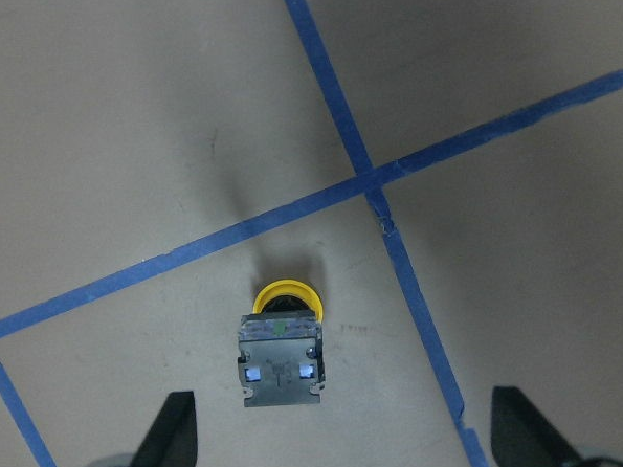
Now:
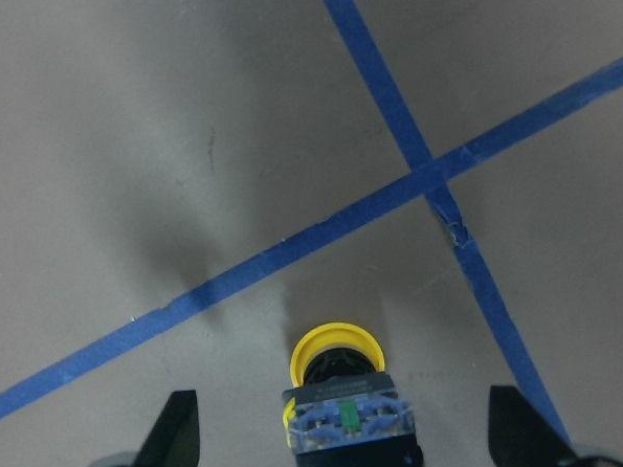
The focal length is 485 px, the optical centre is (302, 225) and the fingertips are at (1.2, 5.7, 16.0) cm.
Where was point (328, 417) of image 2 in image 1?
[265, 328]
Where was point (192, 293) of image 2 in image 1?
[188, 246]
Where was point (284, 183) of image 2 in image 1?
[263, 173]
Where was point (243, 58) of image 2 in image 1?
[243, 81]
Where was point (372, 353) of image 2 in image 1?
[314, 305]
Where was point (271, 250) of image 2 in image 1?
[249, 221]
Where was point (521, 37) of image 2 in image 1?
[443, 87]
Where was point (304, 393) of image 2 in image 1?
[254, 315]
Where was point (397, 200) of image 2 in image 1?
[344, 195]
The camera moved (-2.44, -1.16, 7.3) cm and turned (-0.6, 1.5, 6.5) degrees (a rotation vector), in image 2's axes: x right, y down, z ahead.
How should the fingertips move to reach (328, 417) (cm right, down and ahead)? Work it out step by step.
In image 1: (265, 328)
Lens distortion: small
Corrected for the turn = (265, 328) rotated by (0.6, -1.5, -6.5) degrees = (264, 327)
Disparity in y = 327 - 417 = -90 px
Pixels from centre = 327 - 225 = 102 px
Depth = (focal length * move down - pixels from centre * move ahead) / disparity = (485 * (-1.16) - 102 * 7.3) / (-90) = (-562.6 - 744.6) / (-90) = -1307.2 / (-90) = 14.5 cm
Right of the camera = (x - centre x) * depth / focal length = (328 - 302) * 14.5 / 485 = 0.8 cm
Down from the camera = (y - centre y) * depth / focal length = (417 - 225) * 14.5 / 485 = 5.7 cm
Offset = (right, down, depth) - fingertips = (0.8, 5.7, 14.5) - (1.2, 5.7, 16.0) = (-0.4, 0.0, -1.5) cm
Between the fingers? yes
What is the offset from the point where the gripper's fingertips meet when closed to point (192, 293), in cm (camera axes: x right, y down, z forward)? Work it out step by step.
In image 1: (188, 246)
Lens distortion: small
Corrected for the turn = (188, 246) rotated by (0.6, -1.5, -6.5) degrees = (177, 255)
Disparity in y = 255 - 293 = -38 px
Pixels from centre = 255 - 225 = 30 px
Depth = (focal length * move down - pixels from centre * move ahead) / disparity = (485 * (-1.16) - 30 * 7.3) / (-38) = (-562.6 - 219) / (-38) = -781.6 / (-38) = 20.6 cm
Right of the camera = (x - centre x) * depth / focal length = (192 - 302) * 20.6 / 485 = -4.7 cm
Down from the camera = (y - centre y) * depth / focal length = (293 - 225) * 20.6 / 485 = 2.9 cm
Offset = (right, down, depth) - fingertips = (-4.7, 2.9, 20.6) - (1.2, 5.7, 16.0) = (-5.9, -2.8, 4.6) cm
Between the fingers? no
